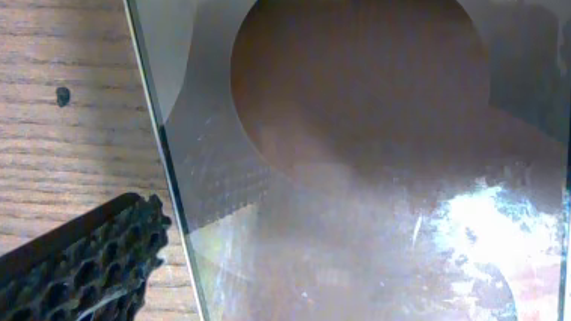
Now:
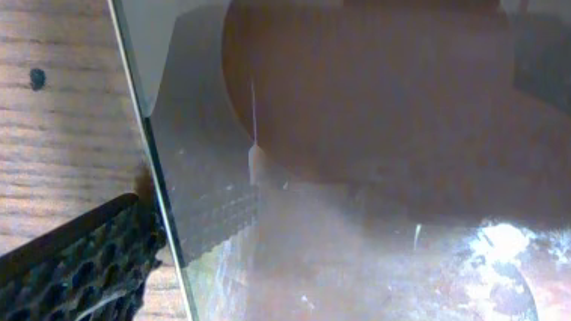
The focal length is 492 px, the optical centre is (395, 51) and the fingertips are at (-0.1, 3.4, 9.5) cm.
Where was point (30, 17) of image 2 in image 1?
[58, 41]
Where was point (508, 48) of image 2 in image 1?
[483, 70]
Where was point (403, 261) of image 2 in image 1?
[393, 260]
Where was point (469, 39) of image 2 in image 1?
[452, 60]
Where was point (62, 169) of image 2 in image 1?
[84, 177]
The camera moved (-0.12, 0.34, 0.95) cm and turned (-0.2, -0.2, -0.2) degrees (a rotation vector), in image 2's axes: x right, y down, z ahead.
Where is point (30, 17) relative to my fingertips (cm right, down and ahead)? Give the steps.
Match in image 1: (58, 41)
Lens distortion: small
Corrected for the turn = (58, 41) rotated by (0.2, 0.2, 0.2) degrees = (61, 38)
Disparity in x = 61 - 30 = 31 px
Pixels from centre = 61 - 395 = -334 px
Depth = (focal length * move right - pixels from centre * move ahead) / disparity = (492 * (-0.12) - (-334) * 0.95) / 31 = (-59.04 - (-317.3)) / 31 = 258.26 / 31 = 8.3 cm
Right of the camera = (x - centre x) * depth / focal length = (30 - 395) * 8.3 / 492 = -6.2 cm
Down from the camera = (y - centre y) * depth / focal length = (17 - 51) * 8.3 / 492 = -0.6 cm
Offset = (right, down, depth) - fingertips = (-6.2, -0.6, 8.3) - (-0.1, 3.4, 9.5) = (-6.1, -4.0, -1.2) cm
Between the fingers? no
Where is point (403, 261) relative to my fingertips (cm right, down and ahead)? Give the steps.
Match in image 1: (393, 260)
Lens distortion: small
Corrected for the turn = (393, 260) rotated by (0.2, 0.2, 0.2) degrees = (394, 258)
Disparity in x = 394 - 403 = -9 px, too small to triangulate
Estimated depth ≈ 9.7 cm
Right of the camera = (x - centre x) * depth / focal length = (403 - 395) * 9.7 / 492 = 0.2 cm
Down from the camera = (y - centre y) * depth / focal length = (261 - 51) * 9.7 / 492 = 4.1 cm
Offset = (right, down, depth) - fingertips = (0.2, 4.1, 9.7) - (-0.1, 3.4, 9.5) = (0.3, 0.7, 0.2) cm
Between the fingers? yes
